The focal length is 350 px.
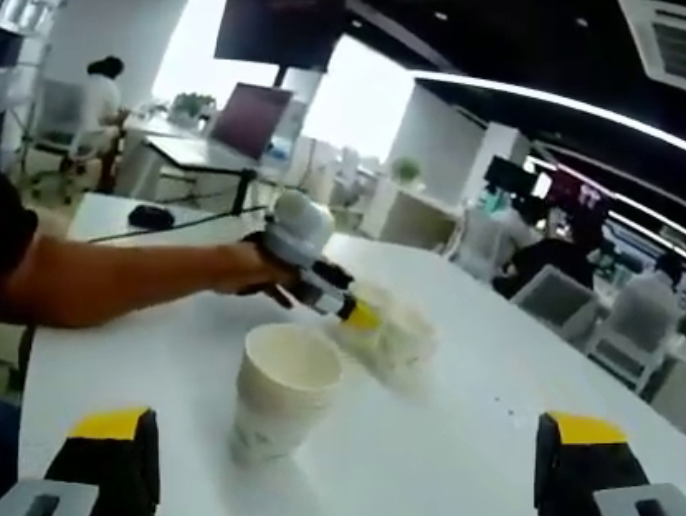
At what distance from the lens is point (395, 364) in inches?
19.48

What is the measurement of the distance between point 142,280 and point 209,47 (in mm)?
4872

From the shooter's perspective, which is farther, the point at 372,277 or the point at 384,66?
the point at 384,66

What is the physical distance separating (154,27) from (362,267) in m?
4.638

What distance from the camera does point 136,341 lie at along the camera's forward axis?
1.196 feet

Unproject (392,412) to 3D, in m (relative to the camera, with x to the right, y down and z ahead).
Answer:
(0.065, 0.203, 0.425)

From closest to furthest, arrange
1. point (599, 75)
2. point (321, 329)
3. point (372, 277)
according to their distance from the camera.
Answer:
point (321, 329) → point (372, 277) → point (599, 75)

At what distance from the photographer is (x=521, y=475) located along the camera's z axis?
0.351 metres

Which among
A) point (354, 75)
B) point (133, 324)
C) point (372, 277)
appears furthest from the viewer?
point (354, 75)

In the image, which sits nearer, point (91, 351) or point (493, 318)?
point (91, 351)

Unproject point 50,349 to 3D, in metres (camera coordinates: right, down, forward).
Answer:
(-0.321, 0.100, 0.274)

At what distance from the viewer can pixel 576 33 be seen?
2044 millimetres

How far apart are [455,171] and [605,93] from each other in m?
3.874

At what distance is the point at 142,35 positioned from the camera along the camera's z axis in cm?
336.0

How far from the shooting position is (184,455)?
25.1 centimetres

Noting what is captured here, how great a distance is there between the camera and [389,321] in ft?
1.619

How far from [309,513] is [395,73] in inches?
241.11

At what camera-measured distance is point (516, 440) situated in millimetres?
425

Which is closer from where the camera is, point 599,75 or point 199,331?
point 199,331

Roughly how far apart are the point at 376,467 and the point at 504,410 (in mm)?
301

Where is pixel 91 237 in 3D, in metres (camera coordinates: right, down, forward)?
(-0.489, -0.041, 0.553)

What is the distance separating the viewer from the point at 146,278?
1.153ft

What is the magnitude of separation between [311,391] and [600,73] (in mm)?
3793
